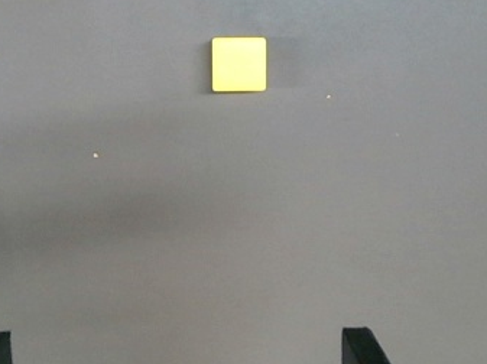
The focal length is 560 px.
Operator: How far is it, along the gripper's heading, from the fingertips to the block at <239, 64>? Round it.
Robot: 37 cm in the pointing direction.
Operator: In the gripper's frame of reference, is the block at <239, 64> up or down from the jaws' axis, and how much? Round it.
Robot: It's 8 cm up.
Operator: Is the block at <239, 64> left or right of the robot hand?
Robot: Right, that's it.
